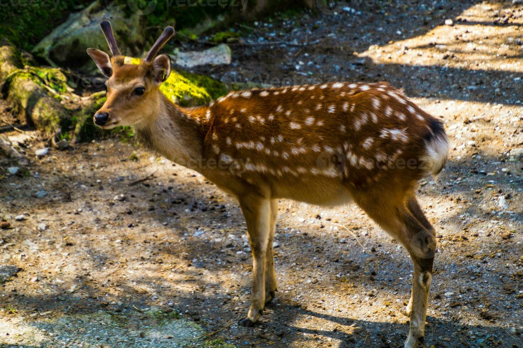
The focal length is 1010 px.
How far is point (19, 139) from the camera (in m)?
14.13
